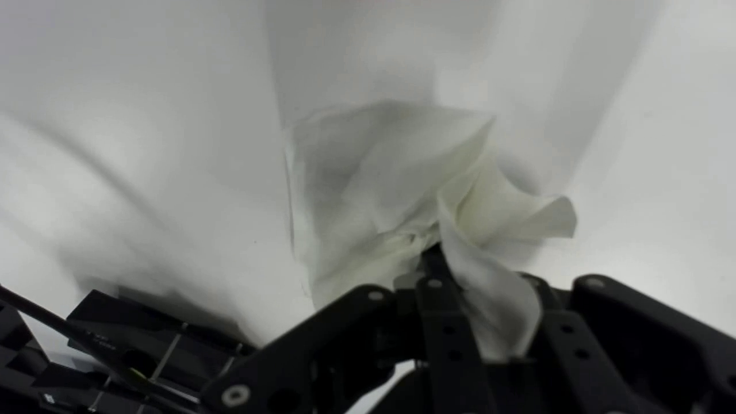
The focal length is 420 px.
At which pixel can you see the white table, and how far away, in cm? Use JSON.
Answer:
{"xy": [173, 190], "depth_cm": 19.7}

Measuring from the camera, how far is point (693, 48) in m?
0.116

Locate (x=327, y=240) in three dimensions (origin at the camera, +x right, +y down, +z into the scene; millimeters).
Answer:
(-19, 14, 185)

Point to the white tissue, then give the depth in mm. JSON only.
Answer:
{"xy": [374, 167], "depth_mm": 161}

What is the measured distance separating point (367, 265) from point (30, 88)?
6.41 inches

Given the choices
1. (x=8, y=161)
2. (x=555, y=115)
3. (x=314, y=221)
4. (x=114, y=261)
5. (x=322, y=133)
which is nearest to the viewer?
(x=555, y=115)

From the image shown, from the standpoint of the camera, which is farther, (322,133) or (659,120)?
(322,133)

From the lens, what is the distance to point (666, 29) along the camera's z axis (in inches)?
4.54

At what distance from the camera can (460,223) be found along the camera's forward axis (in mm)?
161

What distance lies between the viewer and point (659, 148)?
0.134 meters

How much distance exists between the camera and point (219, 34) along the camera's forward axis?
0.146 meters

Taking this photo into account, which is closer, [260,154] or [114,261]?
[260,154]

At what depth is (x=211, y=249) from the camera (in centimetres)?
21.6

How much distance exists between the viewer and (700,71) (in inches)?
4.70

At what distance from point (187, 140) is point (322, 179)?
2.36 inches

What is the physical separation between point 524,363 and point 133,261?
22.2cm

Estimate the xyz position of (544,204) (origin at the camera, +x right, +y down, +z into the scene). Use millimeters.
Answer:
(63, -2, 153)

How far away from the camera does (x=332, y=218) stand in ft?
0.586

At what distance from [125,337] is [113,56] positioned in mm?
156
